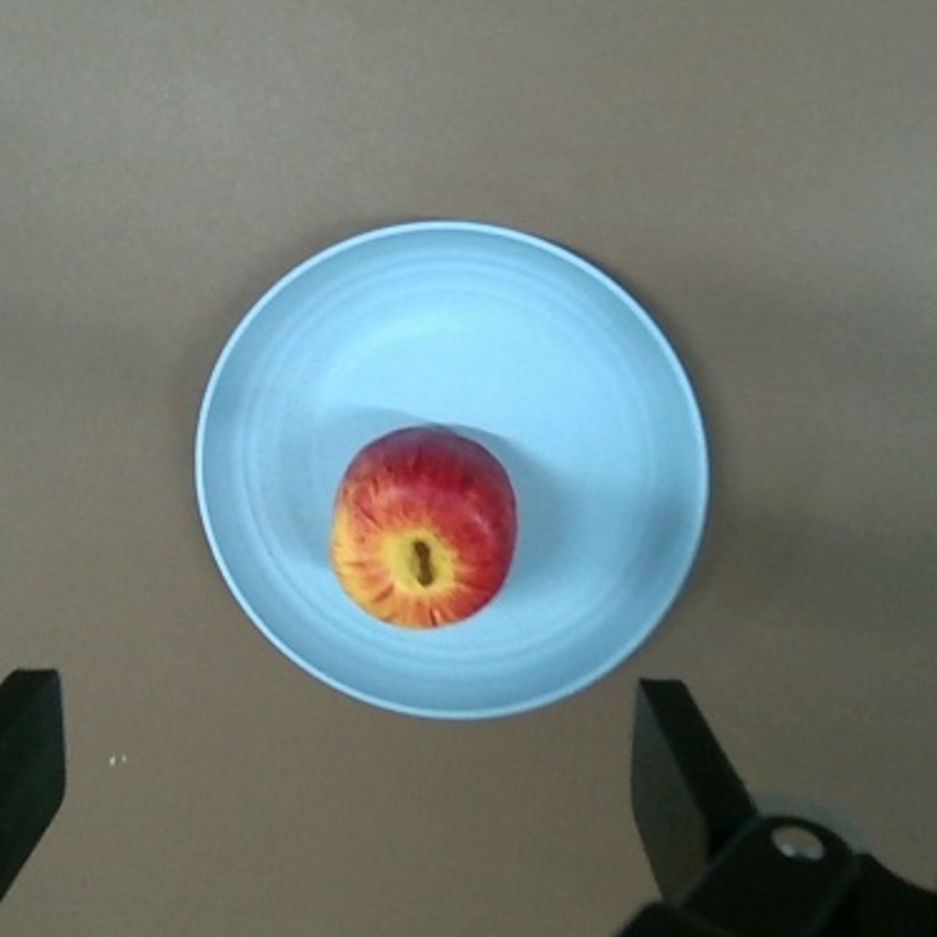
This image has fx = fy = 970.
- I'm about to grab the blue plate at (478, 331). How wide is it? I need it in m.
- Something like 0.198 m.
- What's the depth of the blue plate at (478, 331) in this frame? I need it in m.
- I'd estimate 0.384 m.
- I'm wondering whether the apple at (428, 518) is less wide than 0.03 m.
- No.
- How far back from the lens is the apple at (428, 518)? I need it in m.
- It's roughly 0.336 m from the lens.
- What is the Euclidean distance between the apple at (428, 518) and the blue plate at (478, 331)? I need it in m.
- Close to 0.085 m.
